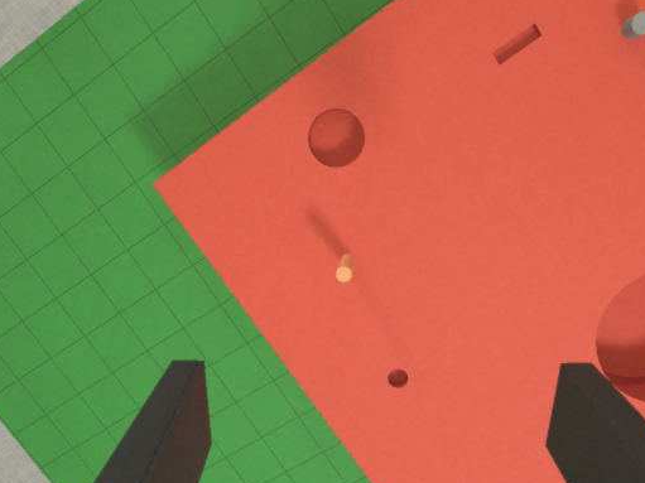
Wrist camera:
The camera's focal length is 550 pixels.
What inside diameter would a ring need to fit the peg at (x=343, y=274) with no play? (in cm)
Approx. 0.5 centimeters.
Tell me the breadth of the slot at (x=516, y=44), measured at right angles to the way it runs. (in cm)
Approx. 0.4 centimeters.
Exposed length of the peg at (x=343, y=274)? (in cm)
Approx. 2.4 centimeters.
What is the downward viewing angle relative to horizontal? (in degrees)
Approx. 80°.
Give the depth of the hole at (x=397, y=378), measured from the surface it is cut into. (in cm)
Approx. 0.6 centimeters.
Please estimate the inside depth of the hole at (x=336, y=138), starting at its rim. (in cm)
Approx. 0.9 centimeters.
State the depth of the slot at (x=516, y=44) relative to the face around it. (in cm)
Approx. 0.3 centimeters.
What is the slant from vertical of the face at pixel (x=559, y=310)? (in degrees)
Approx. 90°.
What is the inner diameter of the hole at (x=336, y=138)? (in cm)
Approx. 1.9 centimeters.
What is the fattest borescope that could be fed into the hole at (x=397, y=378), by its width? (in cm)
Approx. 0.8 centimeters.
